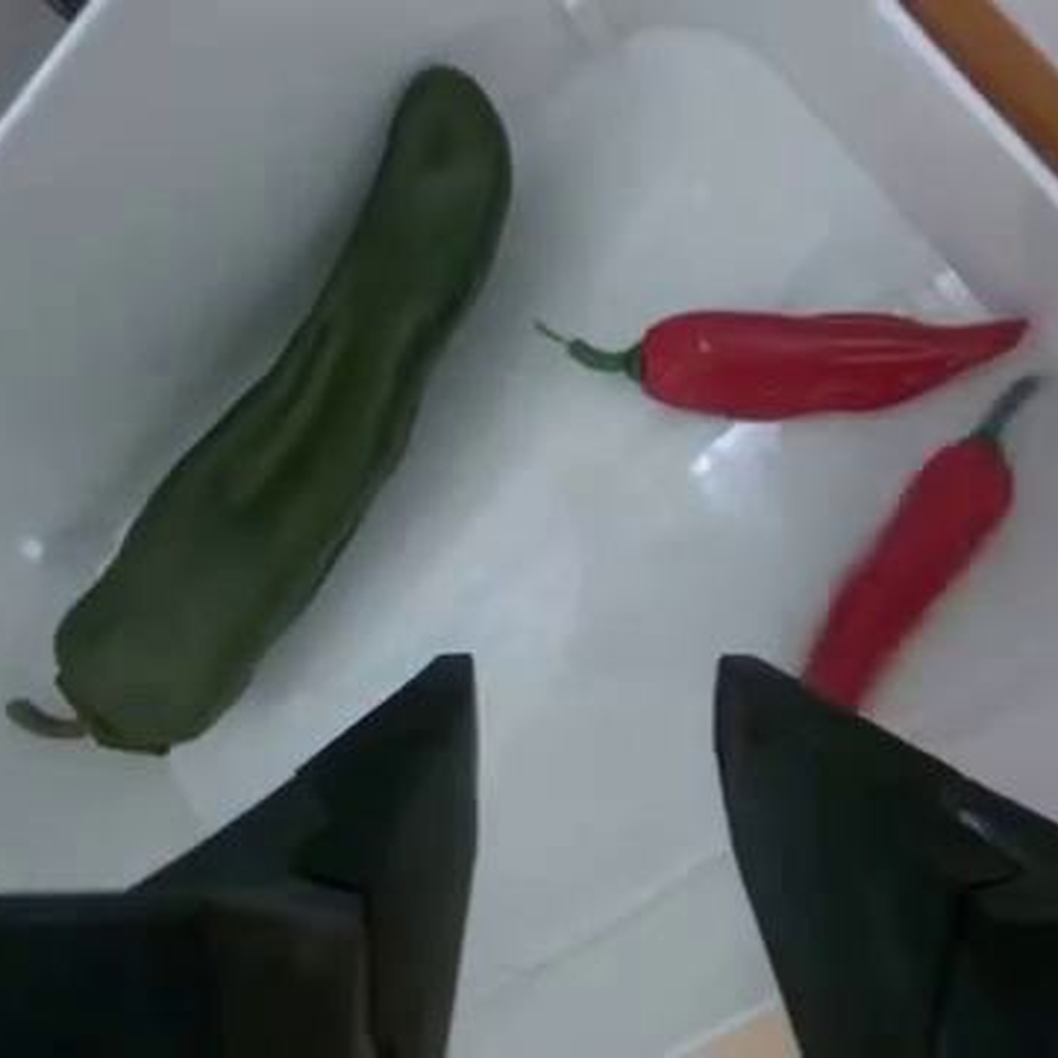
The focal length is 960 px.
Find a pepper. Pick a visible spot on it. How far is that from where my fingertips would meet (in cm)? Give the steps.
Where the fingertips would meet: pixel (597, 705), depth ~ 11.0 cm
Pepper: pixel (745, 365), depth ~ 15.2 cm
Forward = object depth - fingertip depth = 15.2 - 11.0 = 4.2 cm
Right of the fingertips ~ 2.8 cm
Down from the fingertips ~ -4.7 cm
Straight-line distance = sqrt(forward**2 + right**2 + down**2) = sqrt(4.2**2 + 2.8**2 + (-4.7)**2) = 6.9 cm
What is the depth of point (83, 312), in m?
0.141
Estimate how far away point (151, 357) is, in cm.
15.9
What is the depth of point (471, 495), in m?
0.178
